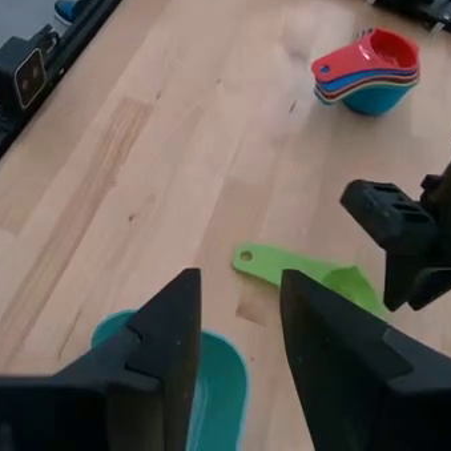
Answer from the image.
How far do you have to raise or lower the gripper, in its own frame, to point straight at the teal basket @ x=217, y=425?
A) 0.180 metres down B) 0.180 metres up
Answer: A) 0.180 metres down
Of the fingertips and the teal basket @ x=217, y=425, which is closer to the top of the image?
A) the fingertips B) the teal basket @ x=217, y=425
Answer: A) the fingertips
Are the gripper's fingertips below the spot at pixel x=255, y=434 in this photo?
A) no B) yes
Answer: A) no
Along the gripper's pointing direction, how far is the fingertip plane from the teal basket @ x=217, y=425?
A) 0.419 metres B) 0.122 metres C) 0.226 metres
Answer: B) 0.122 metres
